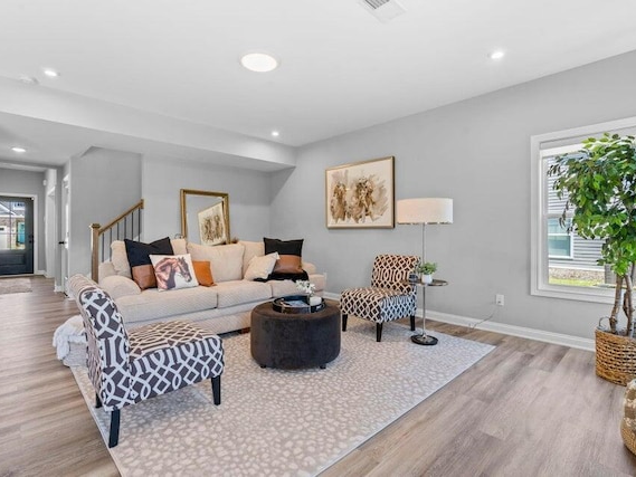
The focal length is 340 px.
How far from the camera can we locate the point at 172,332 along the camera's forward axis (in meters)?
2.22

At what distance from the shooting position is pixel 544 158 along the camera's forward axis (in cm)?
354

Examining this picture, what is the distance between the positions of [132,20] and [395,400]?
329 centimetres

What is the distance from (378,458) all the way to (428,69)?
325 centimetres

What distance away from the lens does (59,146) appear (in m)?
4.68

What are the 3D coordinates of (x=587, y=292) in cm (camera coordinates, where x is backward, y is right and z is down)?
(-328, 258, 51)

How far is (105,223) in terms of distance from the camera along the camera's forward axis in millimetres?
6000

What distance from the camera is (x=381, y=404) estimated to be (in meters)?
2.21

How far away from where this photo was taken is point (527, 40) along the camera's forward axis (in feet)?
9.25

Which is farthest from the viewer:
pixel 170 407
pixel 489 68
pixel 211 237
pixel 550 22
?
pixel 211 237

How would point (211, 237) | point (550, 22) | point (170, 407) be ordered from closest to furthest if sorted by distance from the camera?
1. point (170, 407)
2. point (550, 22)
3. point (211, 237)

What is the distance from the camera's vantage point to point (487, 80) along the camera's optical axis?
3545mm

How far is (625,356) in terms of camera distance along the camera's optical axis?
255 cm

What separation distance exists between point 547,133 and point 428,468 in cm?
336

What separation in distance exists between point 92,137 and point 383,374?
438cm

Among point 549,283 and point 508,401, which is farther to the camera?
point 549,283

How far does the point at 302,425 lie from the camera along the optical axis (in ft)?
6.47

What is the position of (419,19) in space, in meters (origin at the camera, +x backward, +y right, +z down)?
(-2.50, 0.75, -1.62)

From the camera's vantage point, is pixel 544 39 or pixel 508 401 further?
pixel 544 39

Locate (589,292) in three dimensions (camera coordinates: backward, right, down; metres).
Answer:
(-3.27, 2.59, 0.51)

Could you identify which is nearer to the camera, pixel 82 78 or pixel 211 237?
pixel 82 78

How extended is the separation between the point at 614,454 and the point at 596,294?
1916 mm

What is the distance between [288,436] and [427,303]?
10.1ft
